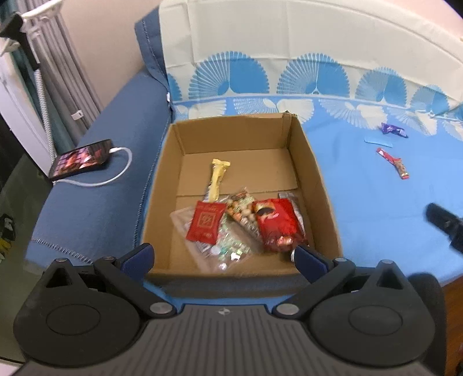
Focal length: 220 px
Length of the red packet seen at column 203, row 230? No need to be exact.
about 3 in

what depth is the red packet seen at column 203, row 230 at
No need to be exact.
about 15 in

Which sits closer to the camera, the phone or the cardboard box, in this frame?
the phone

